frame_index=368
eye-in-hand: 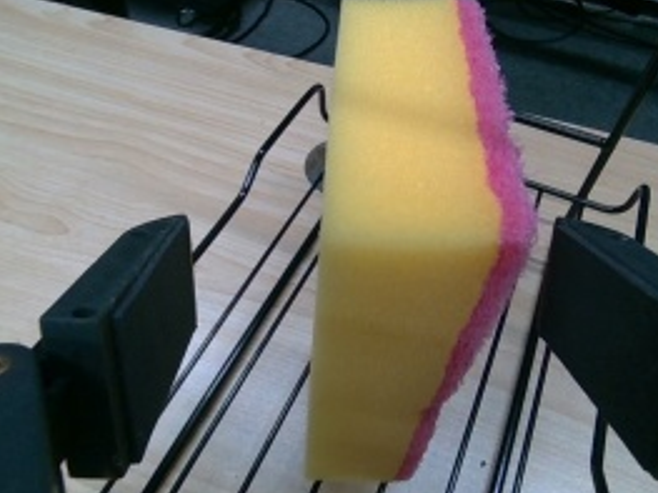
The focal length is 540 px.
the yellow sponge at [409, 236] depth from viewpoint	8 cm
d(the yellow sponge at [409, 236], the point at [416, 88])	3 cm
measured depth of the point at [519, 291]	24 cm
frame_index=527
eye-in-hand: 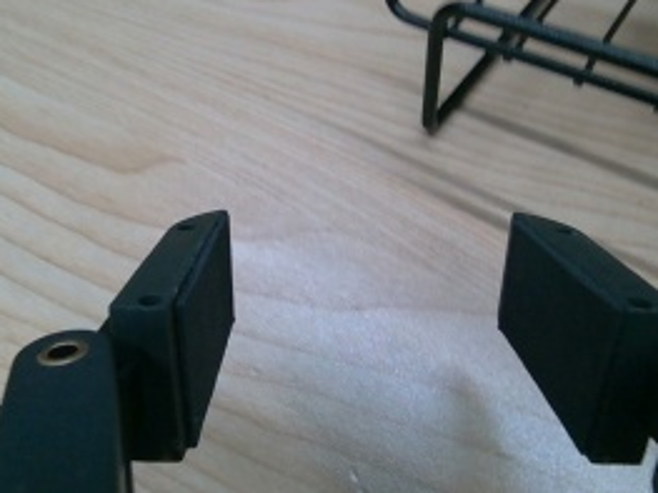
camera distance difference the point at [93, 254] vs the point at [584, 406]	7 cm
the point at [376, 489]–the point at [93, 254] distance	9 cm
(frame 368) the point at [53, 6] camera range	39 cm
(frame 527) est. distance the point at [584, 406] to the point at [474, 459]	4 cm
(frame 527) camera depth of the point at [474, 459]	11 cm
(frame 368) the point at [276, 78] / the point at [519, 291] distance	20 cm
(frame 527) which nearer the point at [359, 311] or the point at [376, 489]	the point at [376, 489]
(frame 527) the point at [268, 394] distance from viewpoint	12 cm
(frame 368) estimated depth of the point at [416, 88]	10 cm
